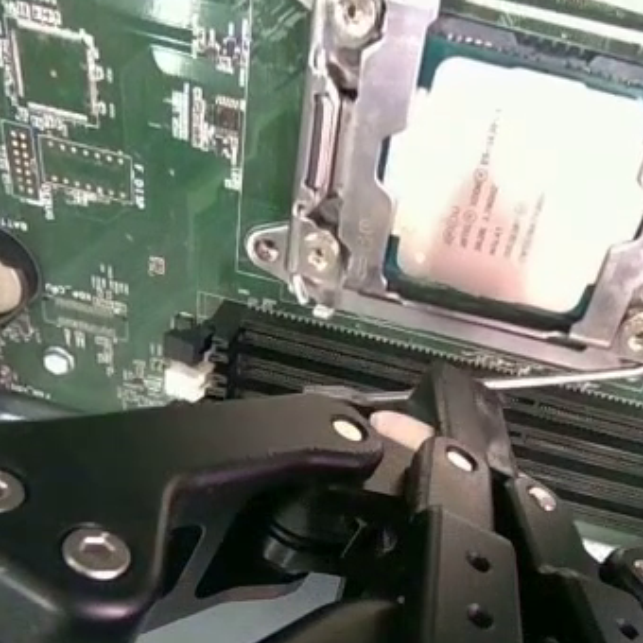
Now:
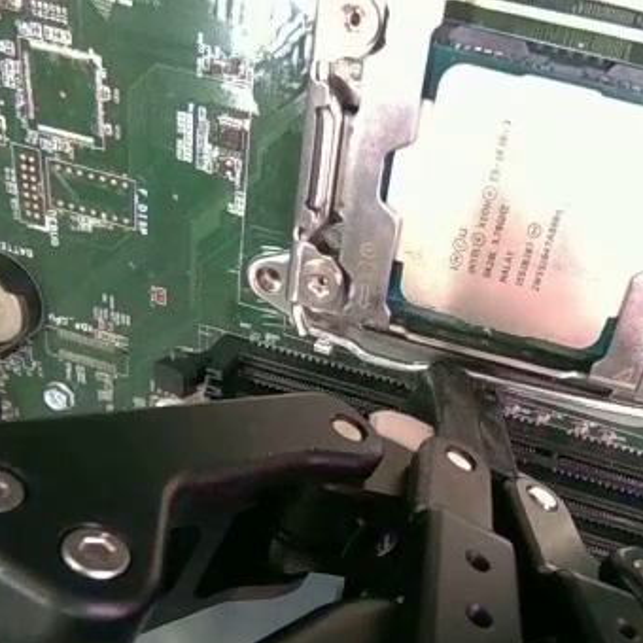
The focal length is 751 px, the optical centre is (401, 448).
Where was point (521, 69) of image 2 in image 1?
[510, 60]
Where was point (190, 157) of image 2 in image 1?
[186, 135]
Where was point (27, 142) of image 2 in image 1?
[17, 119]
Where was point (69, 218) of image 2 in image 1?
[63, 193]
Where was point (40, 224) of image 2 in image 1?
[34, 198]
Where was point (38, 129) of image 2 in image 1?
[29, 107]
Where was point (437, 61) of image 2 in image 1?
[432, 52]
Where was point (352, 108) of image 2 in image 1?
[350, 95]
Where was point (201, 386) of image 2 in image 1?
[207, 353]
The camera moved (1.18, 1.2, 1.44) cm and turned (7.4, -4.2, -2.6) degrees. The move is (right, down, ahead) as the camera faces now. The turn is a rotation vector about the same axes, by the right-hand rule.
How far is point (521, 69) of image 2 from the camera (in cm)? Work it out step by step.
Same point in image 1: (510, 60)
Lens distortion: small
Without the rotation = (510, 60) rotated by (-7.4, 4.2, 2.6) degrees = (574, 178)
Shift in y = 178 - 69 = 109 px
Pixels from centre = 178 - 448 = -270 px
Depth = (focal length × move down - pixels from centre × move ahead) / shift = (751 × 1.2 - (-270) × 1.44) / 109 = (901.2 - (-388.8)) / 109 = 1290 / 109 = 11.8 cm
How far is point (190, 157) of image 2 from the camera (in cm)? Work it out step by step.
Same point in image 1: (186, 135)
Lens distortion: small
Without the rotation = (186, 135) rotated by (-7.4, 4.2, 2.6) degrees = (264, 240)
Shift in y = 240 - 157 = 83 px
Pixels from centre = 240 - 448 = -208 px
Depth = (focal length × move down - pixels from centre × move ahead) / shift = (751 × 1.2 - (-208) × 1.44) / 83 = (901.2 - (-299.52)) / 83 = 1200.72 / 83 = 14.5 cm
